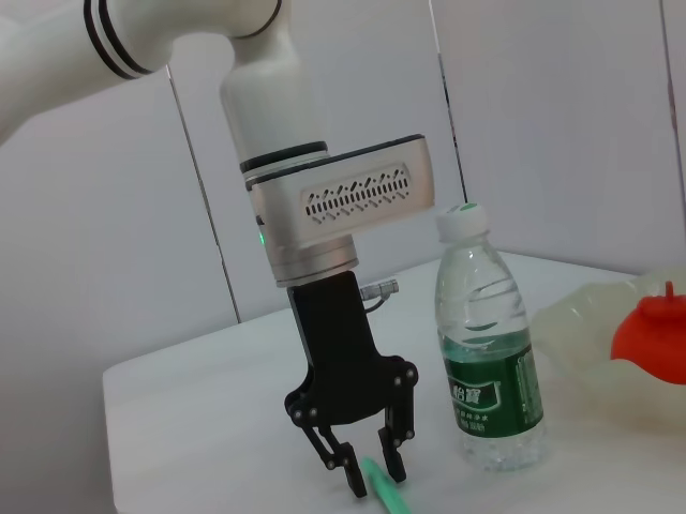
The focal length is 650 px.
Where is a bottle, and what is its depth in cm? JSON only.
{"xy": [483, 354], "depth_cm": 41.6}
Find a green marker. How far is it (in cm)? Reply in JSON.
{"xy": [384, 488], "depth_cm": 42.5}
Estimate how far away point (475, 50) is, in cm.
95.3
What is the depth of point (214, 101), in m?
0.92
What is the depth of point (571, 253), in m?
0.89
